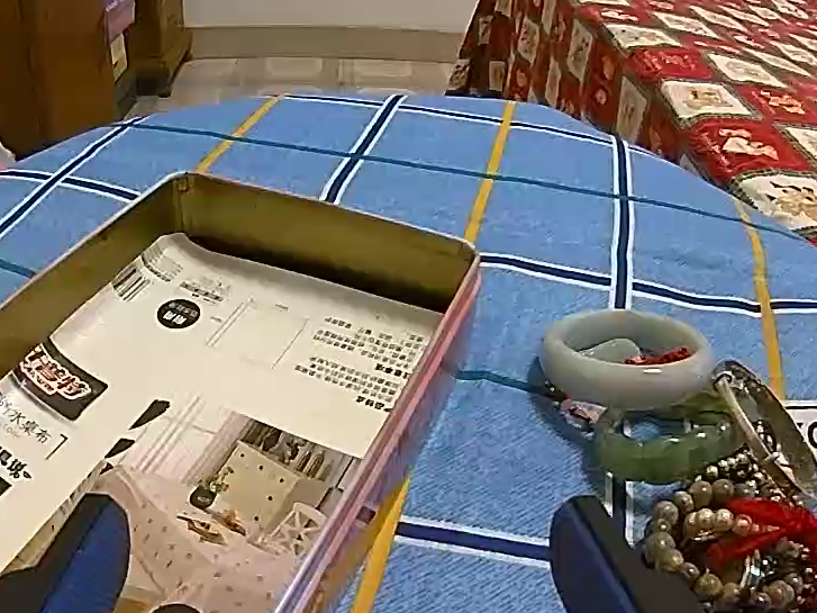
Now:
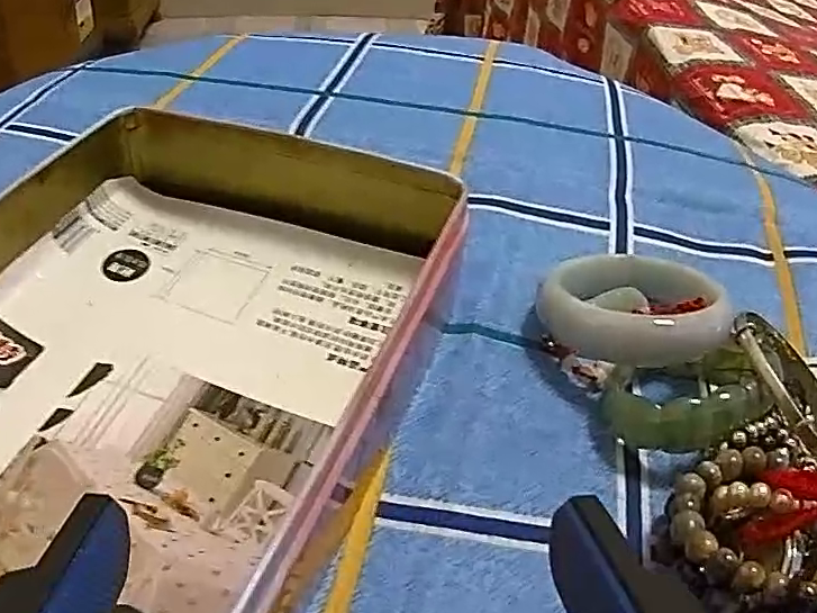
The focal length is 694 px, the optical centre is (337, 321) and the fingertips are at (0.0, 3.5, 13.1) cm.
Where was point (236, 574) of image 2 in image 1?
[277, 580]
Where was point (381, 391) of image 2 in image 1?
[401, 430]
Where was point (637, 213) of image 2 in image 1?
[636, 270]
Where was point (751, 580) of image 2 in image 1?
[709, 590]
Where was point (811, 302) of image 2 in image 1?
[793, 349]
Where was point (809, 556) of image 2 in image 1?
[772, 573]
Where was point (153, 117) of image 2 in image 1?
[202, 181]
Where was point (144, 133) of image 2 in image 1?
[194, 195]
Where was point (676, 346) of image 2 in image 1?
[662, 392]
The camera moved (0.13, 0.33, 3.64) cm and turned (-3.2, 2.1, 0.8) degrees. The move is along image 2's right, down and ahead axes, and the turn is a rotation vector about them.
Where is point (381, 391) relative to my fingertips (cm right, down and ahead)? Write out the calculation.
Match in image 1: (401, 430)
Lens distortion: small
Corrected for the turn = (401, 430) rotated by (3.2, -2.1, -0.8) degrees = (376, 390)
Shift in x = 376 - 381 = -5 px, too small to triangulate
Estimated depth ~ 17.3 cm
Right of the camera = (x - centre x) * depth / focal length = (381 - 337) * 17.3 / 694 = 1.1 cm
Down from the camera = (y - centre y) * depth / focal length = (391 - 321) * 17.3 / 694 = 1.7 cm
From the fingertips = (right, down, depth) - fingertips = (1.1, 1.7, 17.3) - (0.0, 3.5, 13.1) = (1.1, -1.8, 4.2) cm
Would the fingertips close on that exact spot? no
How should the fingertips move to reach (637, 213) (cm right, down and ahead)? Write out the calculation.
Match in image 1: (636, 270)
Lens distortion: large, but it mostly cancels out here
Corrected for the turn = (636, 270) rotated by (3.2, -2.1, -0.8) degrees = (607, 228)
Shift in x = 607 - 637 = -30 px
Pixels from centre = 607 - 337 = 270 px
Depth = (focal length * move right - pixels from centre * move ahead) / shift = (694 * 0.13 - 270 * 3.64) / (-30) = (90.22 - 982.8) / (-30) = -892.58 / (-30) = 29.8 cm
Right of the camera ~ 13.9 cm
Down from the camera ~ -5.1 cm
From the fingertips = (right, down, depth) - fingertips = (13.9, -5.1, 29.8) - (0.0, 3.5, 13.1) = (13.9, -8.6, 16.7) cm
Would the fingertips close on that exact spot? no
